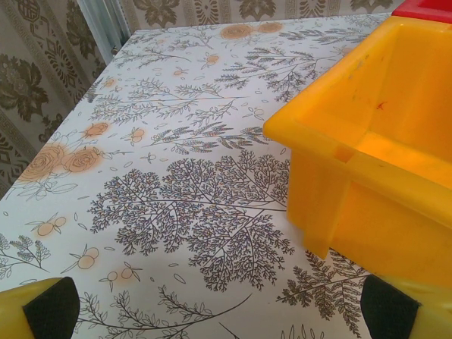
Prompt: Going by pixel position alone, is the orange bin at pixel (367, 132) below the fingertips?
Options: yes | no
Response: no

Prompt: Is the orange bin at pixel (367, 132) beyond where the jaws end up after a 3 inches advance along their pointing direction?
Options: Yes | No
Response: Yes

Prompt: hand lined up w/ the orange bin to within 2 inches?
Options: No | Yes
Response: No

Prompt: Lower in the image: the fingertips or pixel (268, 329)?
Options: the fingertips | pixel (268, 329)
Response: pixel (268, 329)

